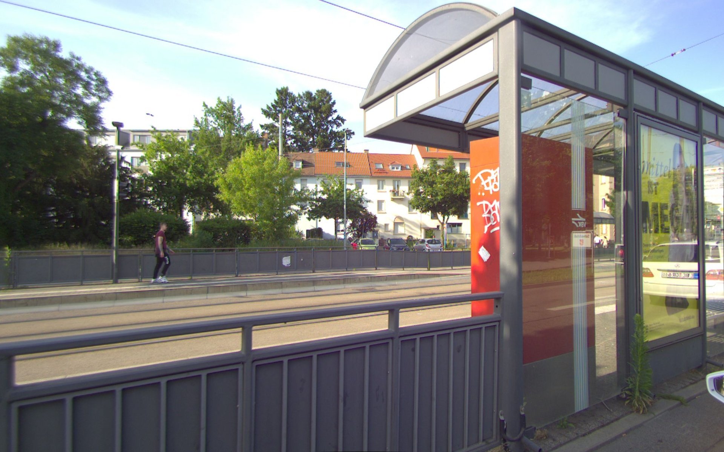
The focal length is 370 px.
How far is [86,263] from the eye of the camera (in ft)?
35.1

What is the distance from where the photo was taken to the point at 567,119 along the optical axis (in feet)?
8.47

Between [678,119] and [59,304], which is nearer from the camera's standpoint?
[678,119]

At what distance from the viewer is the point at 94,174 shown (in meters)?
24.2

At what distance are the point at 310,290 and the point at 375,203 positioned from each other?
43.9m

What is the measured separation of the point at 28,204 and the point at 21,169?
286 centimetres

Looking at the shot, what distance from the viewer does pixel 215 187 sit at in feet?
96.3

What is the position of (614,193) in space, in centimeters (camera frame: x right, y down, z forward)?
(199, -27, 296)

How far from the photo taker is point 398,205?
54.6 meters

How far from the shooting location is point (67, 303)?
819cm

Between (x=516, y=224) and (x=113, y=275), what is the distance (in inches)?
468

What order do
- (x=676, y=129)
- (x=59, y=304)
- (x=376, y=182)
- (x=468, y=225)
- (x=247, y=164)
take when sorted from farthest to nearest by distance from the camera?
(x=376, y=182) → (x=247, y=164) → (x=59, y=304) → (x=676, y=129) → (x=468, y=225)

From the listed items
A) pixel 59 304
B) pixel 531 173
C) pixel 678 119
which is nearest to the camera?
pixel 531 173

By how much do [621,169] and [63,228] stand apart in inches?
1056

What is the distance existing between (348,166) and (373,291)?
149 feet

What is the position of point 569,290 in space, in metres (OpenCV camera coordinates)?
(5.82, 1.69, 10.52)

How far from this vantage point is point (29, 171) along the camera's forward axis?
827 inches

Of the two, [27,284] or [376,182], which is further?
[376,182]

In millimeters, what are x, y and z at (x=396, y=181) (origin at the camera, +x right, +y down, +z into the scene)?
(4710, -6773, 55077)

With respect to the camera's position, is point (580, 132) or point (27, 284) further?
point (27, 284)

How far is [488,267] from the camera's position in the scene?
2703mm

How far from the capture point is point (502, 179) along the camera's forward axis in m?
2.28

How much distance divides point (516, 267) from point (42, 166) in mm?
25054
